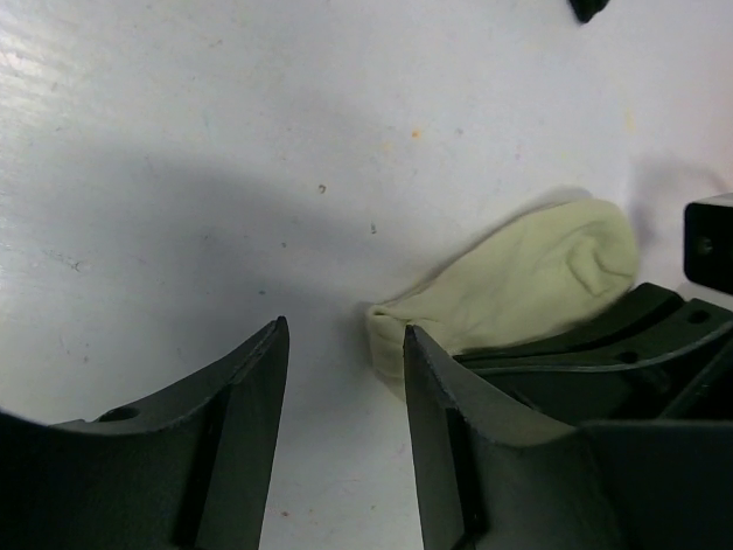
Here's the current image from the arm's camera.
Which of the cream sock located at (517, 277) and the spot at pixel (40, 363) is the camera farther from? Answer in JSON.
=> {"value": "cream sock located at (517, 277)"}
how far away is the spot at pixel (346, 364) from the camera in this shot
Give it in cm. Answer in JSON.
=> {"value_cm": 17.7}
How far away does the spot at pixel (222, 192) sit from the point where this was shot? Give it in cm. Answer in JSON.
=> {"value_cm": 13.8}
What distance is there between the cream sock located at (517, 277) and the spot at pixel (40, 363)? Give it in cm. Answer in JSON.
=> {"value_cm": 18.2}
How far is the spot at pixel (79, 118) located from the spot at pixel (346, 364)? Give it in cm. Answer in JSON.
=> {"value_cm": 11.7}
Tell me the distance from the viewpoint to the spot at pixel (103, 133). Give it in cm. Answer in JSON.
=> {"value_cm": 11.8}
How far from the camera would you say the spot at pixel (113, 266) is? Give it in cm. Answer in JSON.
=> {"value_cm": 12.6}
